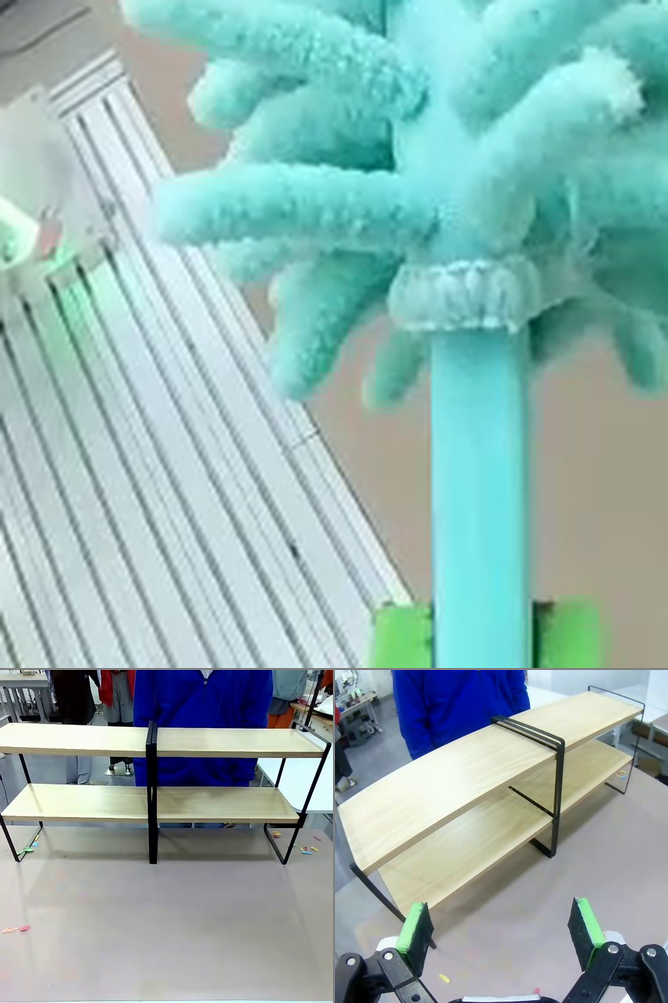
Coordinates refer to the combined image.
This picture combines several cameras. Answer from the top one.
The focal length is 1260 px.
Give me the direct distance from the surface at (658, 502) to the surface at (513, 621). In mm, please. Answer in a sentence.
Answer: The segment joining the surface at (658, 502) and the surface at (513, 621) has a length of 581 millimeters.
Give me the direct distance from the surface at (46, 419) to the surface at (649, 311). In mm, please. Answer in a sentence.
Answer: The segment joining the surface at (46, 419) and the surface at (649, 311) has a length of 970 millimeters.
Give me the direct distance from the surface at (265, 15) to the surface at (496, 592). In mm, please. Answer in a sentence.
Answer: The segment joining the surface at (265, 15) and the surface at (496, 592) has a length of 57 millimeters.
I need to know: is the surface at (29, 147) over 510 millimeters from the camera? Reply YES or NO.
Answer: YES
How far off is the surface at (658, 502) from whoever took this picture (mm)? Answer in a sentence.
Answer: The z-distance from the camera to the surface at (658, 502) is 671 millimeters.
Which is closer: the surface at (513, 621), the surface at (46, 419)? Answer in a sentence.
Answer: The surface at (513, 621) and the surface at (46, 419) differ in depth, and the closer of them is the surface at (513, 621).
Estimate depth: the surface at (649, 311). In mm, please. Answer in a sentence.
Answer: The photo places the surface at (649, 311) at a depth of 124 millimeters.
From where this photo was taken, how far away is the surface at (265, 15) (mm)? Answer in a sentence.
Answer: Looking through the camera, the surface at (265, 15) is about 112 millimeters away.
